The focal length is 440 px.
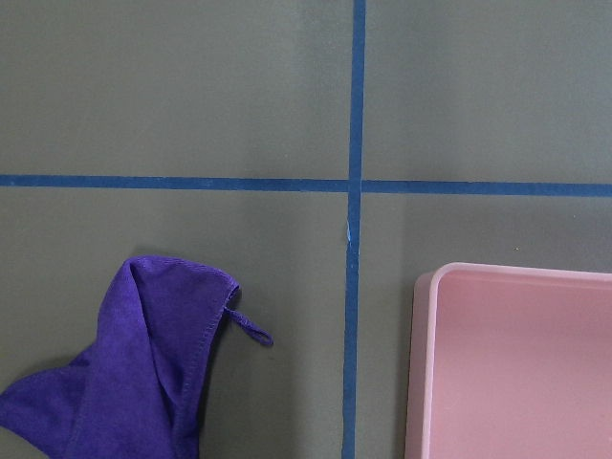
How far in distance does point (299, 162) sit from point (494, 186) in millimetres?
156

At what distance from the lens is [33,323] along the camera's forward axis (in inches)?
14.57

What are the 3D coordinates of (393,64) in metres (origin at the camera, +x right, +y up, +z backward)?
(0.070, 0.133, -0.359)

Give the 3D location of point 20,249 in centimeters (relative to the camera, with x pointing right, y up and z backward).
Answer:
(-24.2, -1.8, -37.2)

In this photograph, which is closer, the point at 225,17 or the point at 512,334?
the point at 512,334

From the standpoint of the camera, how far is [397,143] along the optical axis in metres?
0.355

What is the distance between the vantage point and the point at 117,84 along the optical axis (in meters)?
0.374

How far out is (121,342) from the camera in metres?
0.338

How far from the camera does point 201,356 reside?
33.7cm

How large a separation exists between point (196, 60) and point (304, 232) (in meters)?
0.171

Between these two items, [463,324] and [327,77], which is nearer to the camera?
[463,324]

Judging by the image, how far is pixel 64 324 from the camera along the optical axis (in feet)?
1.209

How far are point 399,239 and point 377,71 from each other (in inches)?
5.42

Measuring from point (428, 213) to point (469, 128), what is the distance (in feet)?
0.247

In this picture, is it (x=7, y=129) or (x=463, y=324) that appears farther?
(x=7, y=129)

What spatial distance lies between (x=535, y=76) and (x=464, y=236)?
14.0cm

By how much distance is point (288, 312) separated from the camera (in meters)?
0.354

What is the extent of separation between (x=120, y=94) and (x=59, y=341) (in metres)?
0.214

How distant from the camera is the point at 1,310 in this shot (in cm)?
37.2

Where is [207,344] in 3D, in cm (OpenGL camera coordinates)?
(-7.7, -8.9, -33.9)

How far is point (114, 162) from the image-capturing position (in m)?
0.370
